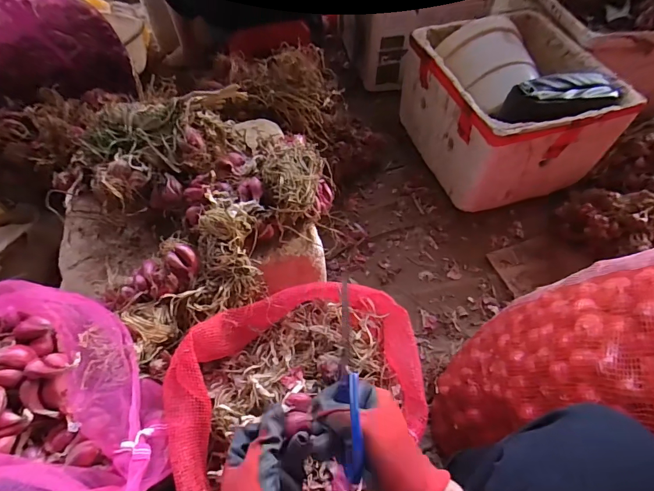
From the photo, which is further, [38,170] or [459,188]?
[459,188]

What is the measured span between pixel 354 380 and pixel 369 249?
73.2cm

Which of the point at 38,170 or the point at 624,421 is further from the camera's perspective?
the point at 38,170

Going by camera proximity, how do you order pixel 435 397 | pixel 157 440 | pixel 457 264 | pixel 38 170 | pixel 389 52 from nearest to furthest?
pixel 157 440
pixel 435 397
pixel 38 170
pixel 457 264
pixel 389 52

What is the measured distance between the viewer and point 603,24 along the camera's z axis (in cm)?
108.9

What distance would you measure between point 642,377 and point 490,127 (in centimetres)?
66.1

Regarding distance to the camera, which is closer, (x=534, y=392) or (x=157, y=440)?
(x=157, y=440)

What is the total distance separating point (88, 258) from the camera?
69.1 centimetres

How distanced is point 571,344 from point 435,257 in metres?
0.607

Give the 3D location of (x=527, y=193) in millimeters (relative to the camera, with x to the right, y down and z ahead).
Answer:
(602, -156, 1177)

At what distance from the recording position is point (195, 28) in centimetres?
154.0

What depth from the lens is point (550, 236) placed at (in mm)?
1123

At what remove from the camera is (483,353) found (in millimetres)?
715

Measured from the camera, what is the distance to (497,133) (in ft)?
2.954

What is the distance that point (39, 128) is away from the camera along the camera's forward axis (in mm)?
904

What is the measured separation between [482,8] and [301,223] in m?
1.152

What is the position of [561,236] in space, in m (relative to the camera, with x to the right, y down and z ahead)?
(0.660, -0.025, 1.099)

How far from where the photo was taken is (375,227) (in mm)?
1139

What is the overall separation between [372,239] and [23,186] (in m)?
0.881

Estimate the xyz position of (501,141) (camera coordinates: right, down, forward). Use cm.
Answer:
(40.7, -24.0, 91.6)

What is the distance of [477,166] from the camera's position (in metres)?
1.011

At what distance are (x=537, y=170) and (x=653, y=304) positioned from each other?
0.771 metres

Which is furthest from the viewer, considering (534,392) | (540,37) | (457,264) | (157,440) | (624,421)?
(540,37)
